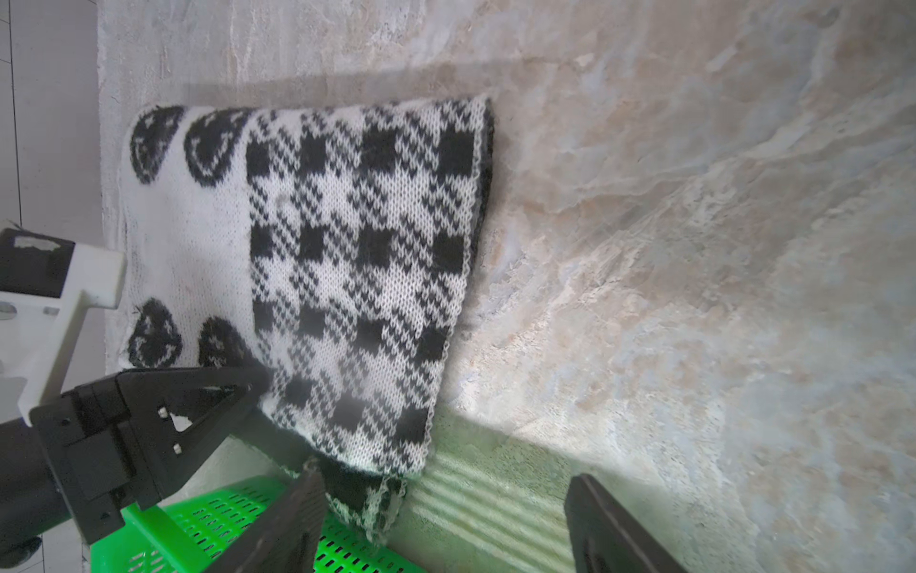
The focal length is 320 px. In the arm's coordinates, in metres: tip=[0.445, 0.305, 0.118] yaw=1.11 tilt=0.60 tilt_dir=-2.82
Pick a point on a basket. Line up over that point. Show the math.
Basket: pixel (170, 540)
Where the gripper would land: (528, 379)
Gap right in the picture ≈ -0.176 m
Gap up in the picture ≈ -0.083 m
Picture right, in the arm's axes = (cos(yaw), sin(yaw)) = (cos(1.11), sin(1.11)) = (0.445, 0.896)
Picture up, in the arm's axes = (-sin(yaw), cos(yaw)) = (-0.896, 0.445)
Move = gap right · picture right + gap up · picture up = -0.176 · (0.445, 0.896) + (-0.083) · (-0.896, 0.445) = (-0.004, -0.195) m
New position = tip + move = (0.445, 0.305) + (-0.004, -0.195) = (0.441, 0.110) m
Length of the move = √((-0.004)² + (-0.195)²) = 0.195 m
Lined up to begin with (within 0.02 m)? 0.195 ≥ 0.02, so no
